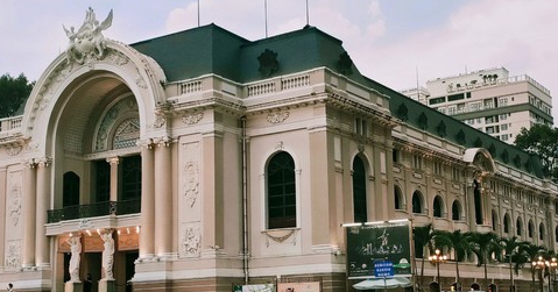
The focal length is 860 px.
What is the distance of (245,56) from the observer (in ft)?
144

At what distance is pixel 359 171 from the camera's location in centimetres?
4243

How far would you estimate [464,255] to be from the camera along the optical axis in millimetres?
50495

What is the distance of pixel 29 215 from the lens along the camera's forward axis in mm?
44535

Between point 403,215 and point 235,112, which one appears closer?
point 235,112

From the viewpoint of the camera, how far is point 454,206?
5696 cm

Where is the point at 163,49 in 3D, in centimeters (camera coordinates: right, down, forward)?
(-596, -500, 4431)

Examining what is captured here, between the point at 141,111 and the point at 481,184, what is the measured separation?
28380 millimetres

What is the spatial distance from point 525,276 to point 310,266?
32925mm

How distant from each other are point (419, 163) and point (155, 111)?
60.4ft

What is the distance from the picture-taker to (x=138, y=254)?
44.2 metres

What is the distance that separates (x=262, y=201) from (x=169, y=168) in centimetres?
467

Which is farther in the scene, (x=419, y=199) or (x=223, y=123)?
(x=419, y=199)

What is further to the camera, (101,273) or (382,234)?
(101,273)

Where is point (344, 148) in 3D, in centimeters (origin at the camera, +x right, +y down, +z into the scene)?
(307, 11, 4060)

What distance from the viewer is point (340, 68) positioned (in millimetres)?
43560

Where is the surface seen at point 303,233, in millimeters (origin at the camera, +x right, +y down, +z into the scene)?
(1112, 3976, 39141)

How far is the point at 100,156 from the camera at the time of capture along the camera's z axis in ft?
152

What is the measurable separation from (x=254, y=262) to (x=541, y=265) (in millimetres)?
29758

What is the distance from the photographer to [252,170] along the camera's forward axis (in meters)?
41.1

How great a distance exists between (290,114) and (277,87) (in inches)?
60.1
